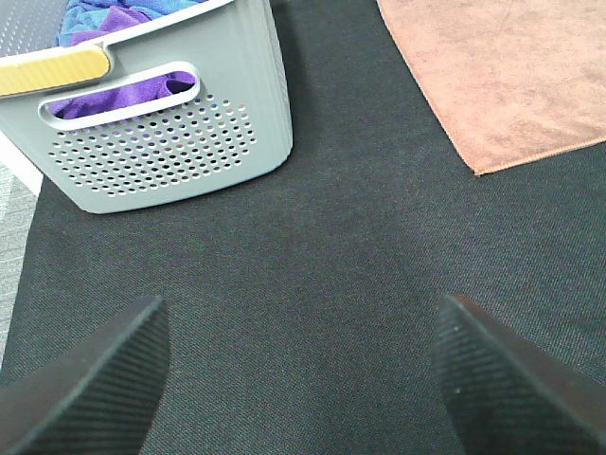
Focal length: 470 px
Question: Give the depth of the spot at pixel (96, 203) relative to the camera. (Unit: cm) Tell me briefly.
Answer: Estimated at 44.3 cm.

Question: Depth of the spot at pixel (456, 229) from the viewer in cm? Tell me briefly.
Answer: 39.8 cm or so.

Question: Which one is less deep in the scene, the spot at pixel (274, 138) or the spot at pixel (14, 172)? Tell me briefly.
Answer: That's the spot at pixel (274, 138).

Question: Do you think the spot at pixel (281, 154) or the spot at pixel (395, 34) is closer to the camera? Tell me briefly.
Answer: The spot at pixel (281, 154), I think.

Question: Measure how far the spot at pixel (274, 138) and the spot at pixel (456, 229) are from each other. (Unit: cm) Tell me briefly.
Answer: Looks like 18.1 cm.

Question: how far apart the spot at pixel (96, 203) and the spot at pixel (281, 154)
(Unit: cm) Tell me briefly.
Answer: approx 18.1 cm

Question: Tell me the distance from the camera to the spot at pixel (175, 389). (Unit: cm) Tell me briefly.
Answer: I'd say 35.7 cm.

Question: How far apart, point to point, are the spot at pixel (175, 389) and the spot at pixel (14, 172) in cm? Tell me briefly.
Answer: It's about 38.0 cm.

